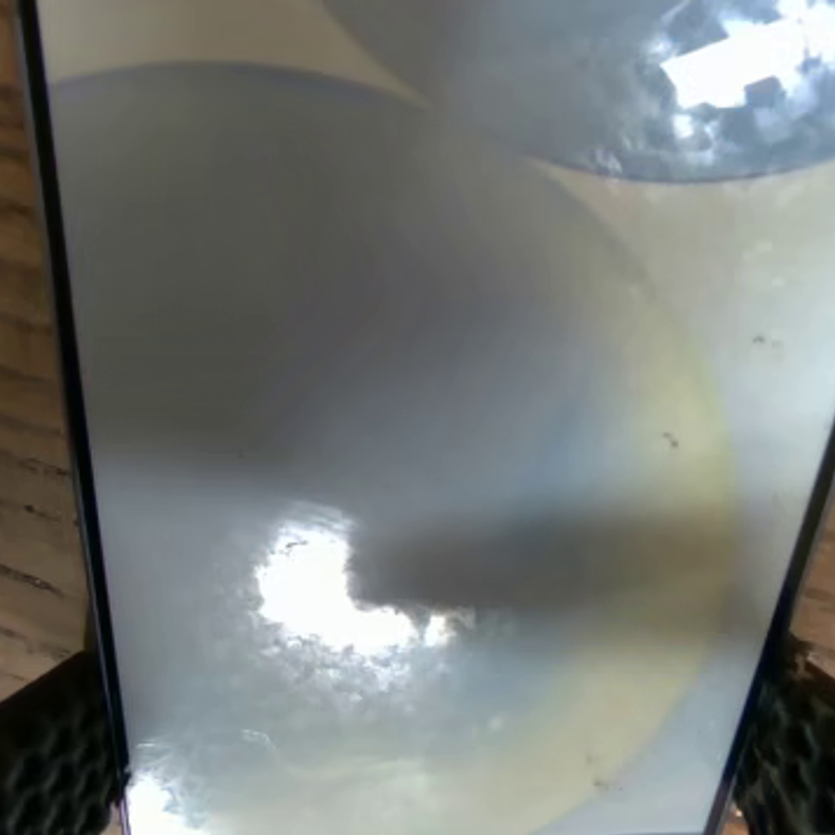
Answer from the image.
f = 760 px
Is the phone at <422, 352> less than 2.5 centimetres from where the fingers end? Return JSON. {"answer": false}
